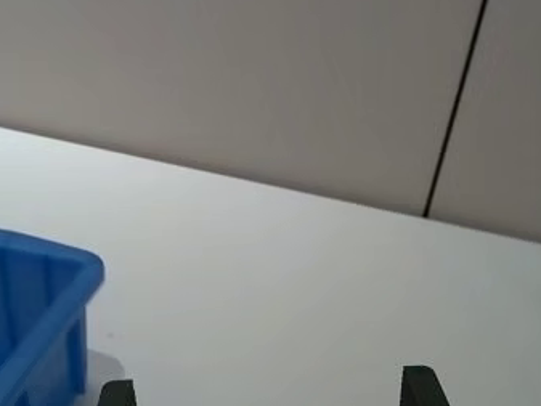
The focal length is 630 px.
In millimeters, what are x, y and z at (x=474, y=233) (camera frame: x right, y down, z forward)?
(157, 24, 490)

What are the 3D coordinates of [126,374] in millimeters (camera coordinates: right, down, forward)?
(-77, 91, 329)

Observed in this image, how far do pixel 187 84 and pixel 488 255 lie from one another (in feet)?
0.877

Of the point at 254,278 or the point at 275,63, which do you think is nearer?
the point at 254,278

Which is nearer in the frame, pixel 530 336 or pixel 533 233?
pixel 530 336

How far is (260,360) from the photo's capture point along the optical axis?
1.153ft

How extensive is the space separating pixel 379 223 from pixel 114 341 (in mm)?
227

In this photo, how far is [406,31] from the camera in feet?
1.501

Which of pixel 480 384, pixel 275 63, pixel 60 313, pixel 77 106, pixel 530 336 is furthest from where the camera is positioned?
pixel 77 106

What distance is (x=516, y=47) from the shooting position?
44.7 cm

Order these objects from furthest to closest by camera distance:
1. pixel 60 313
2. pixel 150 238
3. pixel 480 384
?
pixel 150 238 → pixel 480 384 → pixel 60 313

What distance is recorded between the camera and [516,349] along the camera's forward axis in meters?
0.385

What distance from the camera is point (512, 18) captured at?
439mm

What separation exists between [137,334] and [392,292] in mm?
169

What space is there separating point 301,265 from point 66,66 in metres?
0.264

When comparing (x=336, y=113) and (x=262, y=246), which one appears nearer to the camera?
(x=262, y=246)

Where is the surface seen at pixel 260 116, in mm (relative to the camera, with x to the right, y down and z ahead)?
(-8, -69, 510)

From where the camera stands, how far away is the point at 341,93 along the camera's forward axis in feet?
1.601

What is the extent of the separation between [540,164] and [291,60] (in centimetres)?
20.2

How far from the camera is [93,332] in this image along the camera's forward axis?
0.351 meters

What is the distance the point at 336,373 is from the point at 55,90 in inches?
13.62

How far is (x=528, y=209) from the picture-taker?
1.627ft

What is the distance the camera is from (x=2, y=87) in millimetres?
547
